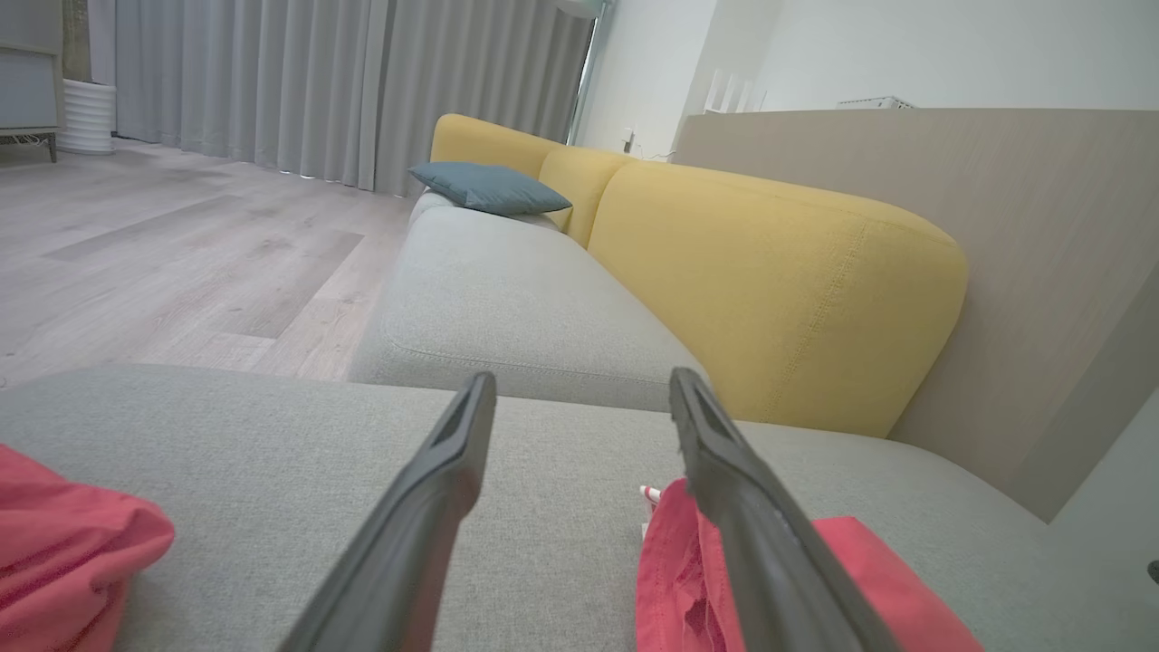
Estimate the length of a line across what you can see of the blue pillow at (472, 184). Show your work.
Real size ≈ 63.1 cm
Edges: (411, 173), (570, 203)
Size in pixels = √((570 − 411)² + (203 − 173)²) = 162 px
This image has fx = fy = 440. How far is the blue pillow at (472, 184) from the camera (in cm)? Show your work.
Depth = focal length × real size ÷ size in pixels = 440 × 63.1 ÷ 162 = 171.4 cm
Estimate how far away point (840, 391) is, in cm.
69.8
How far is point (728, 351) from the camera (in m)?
0.79
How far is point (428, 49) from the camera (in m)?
3.02
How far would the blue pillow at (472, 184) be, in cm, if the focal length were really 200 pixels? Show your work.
Depth = focal length × real size ÷ size in pixels = 200 × 63.1 ÷ 162 = 77.9 cm
